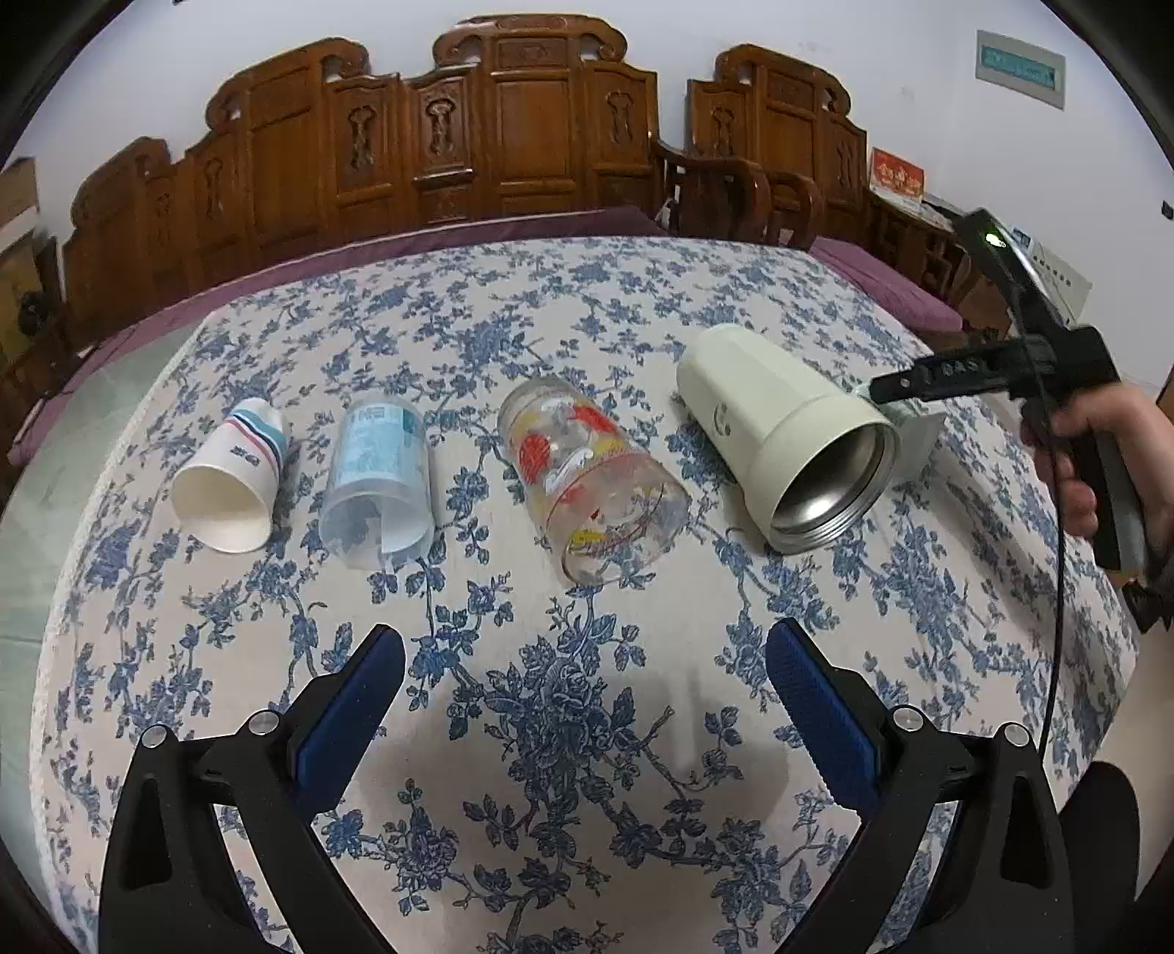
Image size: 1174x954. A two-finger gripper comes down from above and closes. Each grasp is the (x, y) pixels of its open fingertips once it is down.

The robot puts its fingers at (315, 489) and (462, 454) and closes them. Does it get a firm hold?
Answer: Yes

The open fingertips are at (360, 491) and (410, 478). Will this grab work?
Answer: No

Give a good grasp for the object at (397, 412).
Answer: [[316, 520], [451, 451]]

